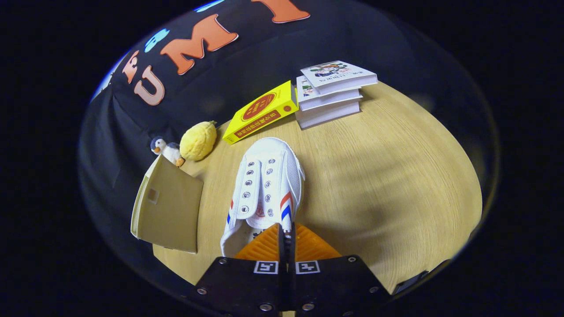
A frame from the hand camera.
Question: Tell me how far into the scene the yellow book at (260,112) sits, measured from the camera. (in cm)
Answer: The depth of the yellow book at (260,112) is 35 cm.

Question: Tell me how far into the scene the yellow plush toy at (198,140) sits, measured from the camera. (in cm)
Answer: The depth of the yellow plush toy at (198,140) is 42 cm.

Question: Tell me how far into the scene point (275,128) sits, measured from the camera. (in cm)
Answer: The depth of point (275,128) is 38 cm.

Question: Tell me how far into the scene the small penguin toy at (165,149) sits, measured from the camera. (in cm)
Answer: The depth of the small penguin toy at (165,149) is 50 cm.

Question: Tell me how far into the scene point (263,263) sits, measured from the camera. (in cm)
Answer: The depth of point (263,263) is 7 cm.

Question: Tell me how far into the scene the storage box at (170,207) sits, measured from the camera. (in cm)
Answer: The depth of the storage box at (170,207) is 23 cm.

